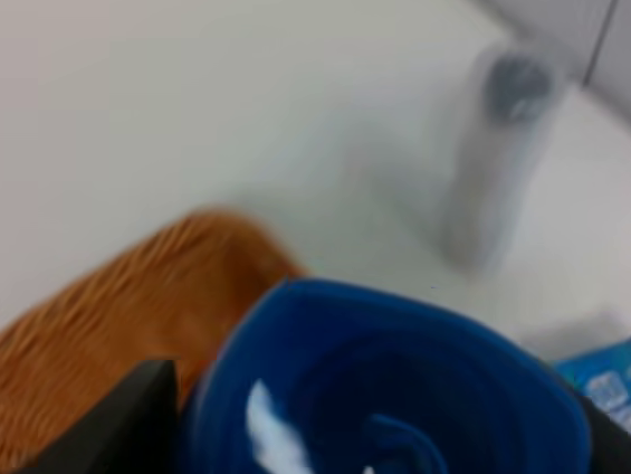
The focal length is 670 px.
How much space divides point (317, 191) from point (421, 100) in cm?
9.4

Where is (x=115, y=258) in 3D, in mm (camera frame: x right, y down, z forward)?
(-102, 11, 345)

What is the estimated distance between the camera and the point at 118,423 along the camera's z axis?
9.2cm

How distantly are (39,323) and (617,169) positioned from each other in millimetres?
329

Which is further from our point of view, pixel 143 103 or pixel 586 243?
pixel 143 103

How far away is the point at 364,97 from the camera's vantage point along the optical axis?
0.428 metres

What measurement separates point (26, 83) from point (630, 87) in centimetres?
37.4

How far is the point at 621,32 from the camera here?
382 mm

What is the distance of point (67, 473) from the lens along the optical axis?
0.080 metres

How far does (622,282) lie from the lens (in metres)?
0.363

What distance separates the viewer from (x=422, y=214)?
385 millimetres

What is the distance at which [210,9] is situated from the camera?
1.546 ft

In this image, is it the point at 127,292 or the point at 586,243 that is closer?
the point at 127,292

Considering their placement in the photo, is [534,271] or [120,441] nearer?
[120,441]

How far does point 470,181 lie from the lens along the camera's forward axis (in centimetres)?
37.8

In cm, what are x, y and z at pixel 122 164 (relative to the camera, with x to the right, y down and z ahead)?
(-11.6, -4.3, 40.7)

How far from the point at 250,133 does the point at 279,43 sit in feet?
0.253
